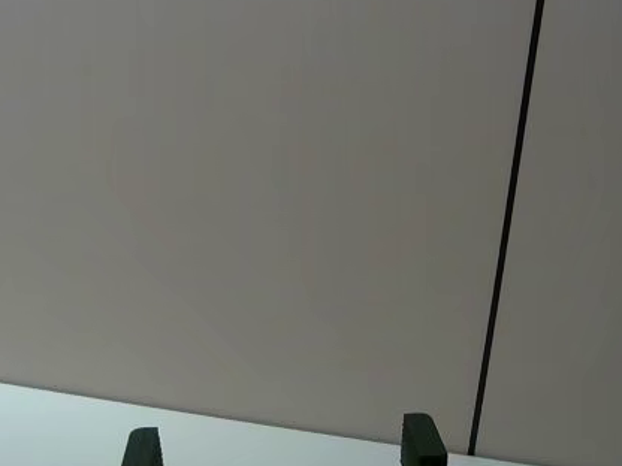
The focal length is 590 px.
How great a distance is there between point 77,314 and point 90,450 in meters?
0.10

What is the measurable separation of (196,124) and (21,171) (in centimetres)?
14.7

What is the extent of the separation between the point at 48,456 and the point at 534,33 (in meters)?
0.42

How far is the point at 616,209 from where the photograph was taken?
0.35m

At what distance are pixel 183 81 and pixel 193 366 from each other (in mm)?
211

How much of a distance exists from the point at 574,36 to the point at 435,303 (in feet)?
0.57

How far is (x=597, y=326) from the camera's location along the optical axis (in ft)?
1.23

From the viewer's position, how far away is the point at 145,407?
46.1 cm

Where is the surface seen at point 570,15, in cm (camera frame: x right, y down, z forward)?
(13.7, -11.5, 32.9)

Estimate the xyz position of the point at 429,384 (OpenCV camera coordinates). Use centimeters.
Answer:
(8.2, 10.6, 40.9)

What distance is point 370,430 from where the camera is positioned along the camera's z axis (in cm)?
43.0

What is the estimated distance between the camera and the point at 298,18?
35.6 centimetres

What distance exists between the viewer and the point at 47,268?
44.5 cm

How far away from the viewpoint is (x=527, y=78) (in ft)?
1.12

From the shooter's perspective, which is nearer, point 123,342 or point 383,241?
point 383,241

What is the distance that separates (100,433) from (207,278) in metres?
0.15

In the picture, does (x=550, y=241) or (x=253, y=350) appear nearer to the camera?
(x=550, y=241)

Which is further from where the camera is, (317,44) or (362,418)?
(362,418)

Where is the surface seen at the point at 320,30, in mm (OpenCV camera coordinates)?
(5, -119, 356)

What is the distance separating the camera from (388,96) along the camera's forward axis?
35.9cm

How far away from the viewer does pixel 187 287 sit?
1.395 ft
